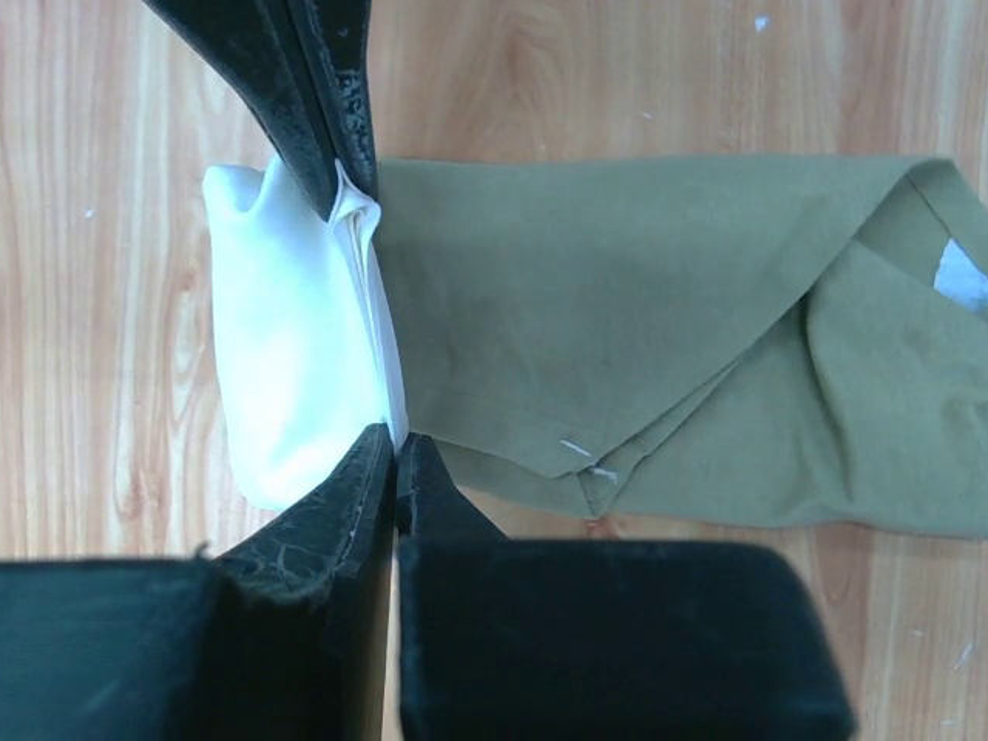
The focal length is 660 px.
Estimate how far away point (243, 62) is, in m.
0.089
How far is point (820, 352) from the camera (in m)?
0.165
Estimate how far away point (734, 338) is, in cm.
17.4
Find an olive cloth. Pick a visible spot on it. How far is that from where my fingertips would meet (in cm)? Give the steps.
Where the fingertips would meet: at (400, 447), depth ~ 14.9 cm
Olive cloth: at (709, 332), depth ~ 17.8 cm
Ahead = object depth - fingertip depth = 17.8 - 14.9 = 2.9 cm
Right of the fingertips ~ 8.2 cm
Down from the fingertips ~ -2.7 cm
Distance = sqrt(ahead**2 + right**2 + down**2) = sqrt(2.9**2 + 8.2**2 + (-2.7)**2) = 9.1 cm
